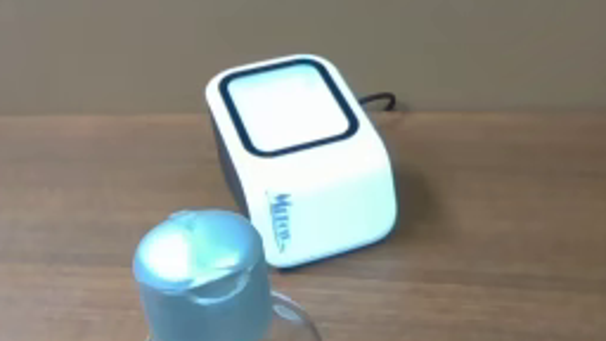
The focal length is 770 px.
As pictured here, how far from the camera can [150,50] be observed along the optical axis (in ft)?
2.19

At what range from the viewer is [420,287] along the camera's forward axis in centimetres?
42.7

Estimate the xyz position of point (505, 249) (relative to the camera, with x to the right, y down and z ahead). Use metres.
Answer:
(0.119, 0.046, 0.449)

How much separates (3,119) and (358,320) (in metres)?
0.46

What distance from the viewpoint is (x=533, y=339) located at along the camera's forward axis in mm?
378

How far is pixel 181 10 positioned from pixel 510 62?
27.3cm

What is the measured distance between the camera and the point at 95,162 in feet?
2.04

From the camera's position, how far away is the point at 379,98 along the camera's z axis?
0.64 metres

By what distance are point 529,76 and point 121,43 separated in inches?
13.58

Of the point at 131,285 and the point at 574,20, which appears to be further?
the point at 574,20

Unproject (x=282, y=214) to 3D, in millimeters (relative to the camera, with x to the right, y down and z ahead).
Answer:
(-11, 25, 441)

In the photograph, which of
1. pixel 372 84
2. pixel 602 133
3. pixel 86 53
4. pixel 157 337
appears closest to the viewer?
pixel 157 337

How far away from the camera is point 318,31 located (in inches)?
24.48

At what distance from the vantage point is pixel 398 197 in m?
0.52

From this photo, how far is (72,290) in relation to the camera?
46.6cm

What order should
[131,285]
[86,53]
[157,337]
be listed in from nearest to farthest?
1. [157,337]
2. [131,285]
3. [86,53]

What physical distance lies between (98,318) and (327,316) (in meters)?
0.13

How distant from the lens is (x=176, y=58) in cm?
66.5

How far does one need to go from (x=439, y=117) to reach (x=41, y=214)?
0.31 meters

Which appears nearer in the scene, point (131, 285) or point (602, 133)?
point (131, 285)

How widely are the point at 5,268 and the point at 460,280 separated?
0.28 m

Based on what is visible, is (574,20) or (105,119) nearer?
(574,20)

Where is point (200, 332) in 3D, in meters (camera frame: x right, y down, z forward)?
(-0.023, 0.037, 0.181)
